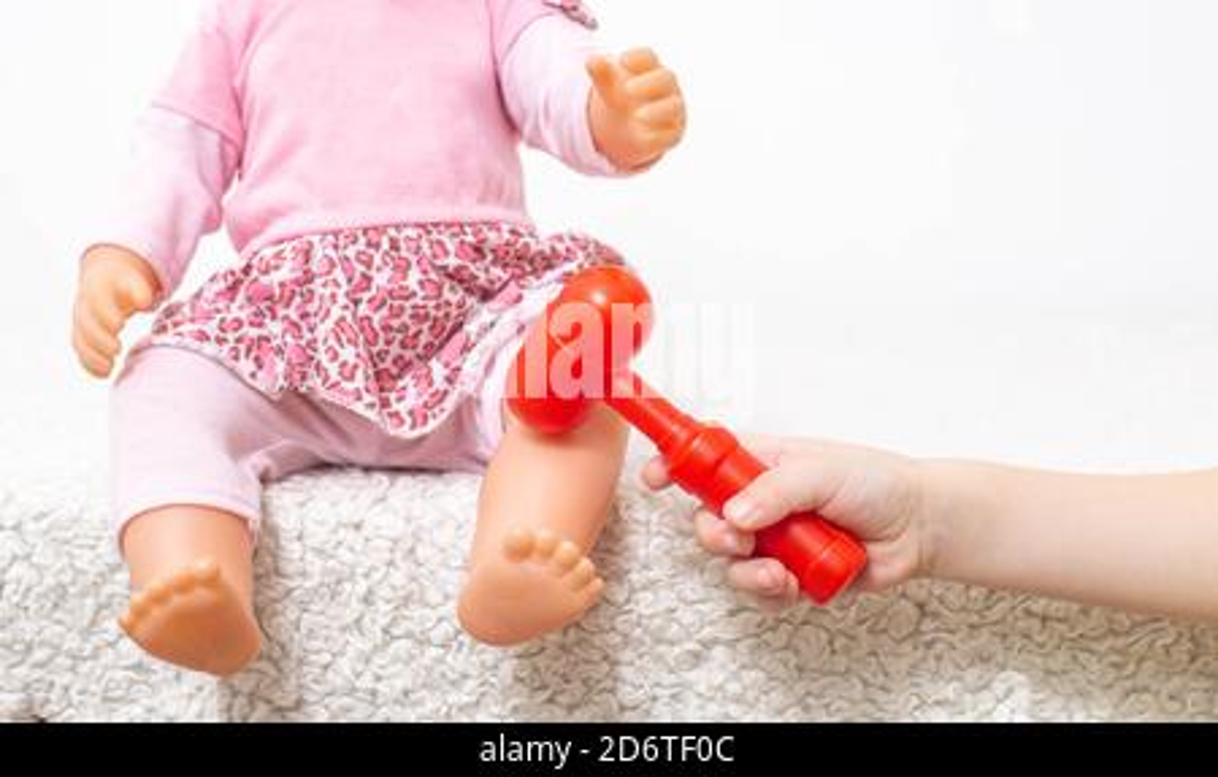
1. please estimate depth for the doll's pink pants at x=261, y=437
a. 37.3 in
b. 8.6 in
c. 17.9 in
a
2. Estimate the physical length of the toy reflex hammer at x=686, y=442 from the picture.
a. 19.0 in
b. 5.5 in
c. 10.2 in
b
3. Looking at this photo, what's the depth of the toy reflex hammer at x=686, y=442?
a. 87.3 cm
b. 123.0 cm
a
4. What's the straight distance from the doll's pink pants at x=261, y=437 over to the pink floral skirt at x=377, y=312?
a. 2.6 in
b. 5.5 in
a
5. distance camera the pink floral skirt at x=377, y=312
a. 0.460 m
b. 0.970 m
b
